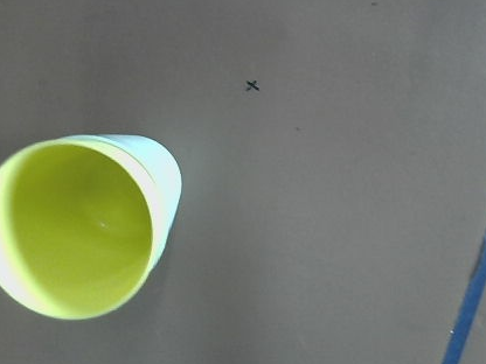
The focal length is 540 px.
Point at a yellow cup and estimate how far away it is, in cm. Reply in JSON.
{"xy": [76, 212], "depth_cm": 29.0}
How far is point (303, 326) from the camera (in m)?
0.349
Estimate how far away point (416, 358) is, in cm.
35.1
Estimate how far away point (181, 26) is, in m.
0.331
